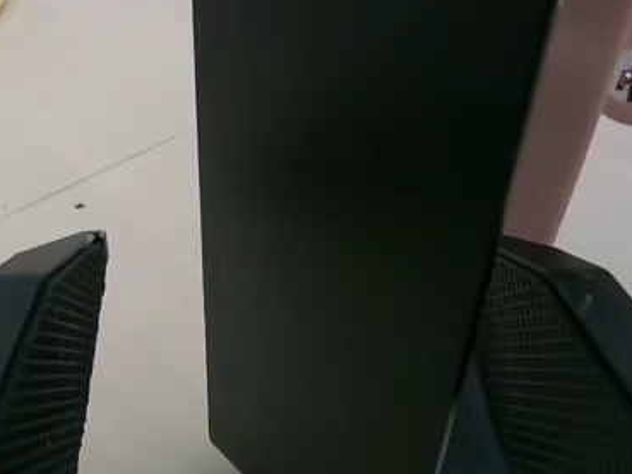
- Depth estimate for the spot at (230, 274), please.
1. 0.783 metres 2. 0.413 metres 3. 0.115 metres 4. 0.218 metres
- 3
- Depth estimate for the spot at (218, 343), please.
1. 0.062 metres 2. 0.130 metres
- 2
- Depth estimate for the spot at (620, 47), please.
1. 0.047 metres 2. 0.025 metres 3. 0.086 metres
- 3
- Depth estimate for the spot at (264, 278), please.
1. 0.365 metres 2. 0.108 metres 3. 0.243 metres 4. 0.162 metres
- 2
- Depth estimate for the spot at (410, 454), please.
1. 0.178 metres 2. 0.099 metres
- 2
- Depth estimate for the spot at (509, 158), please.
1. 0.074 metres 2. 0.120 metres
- 1
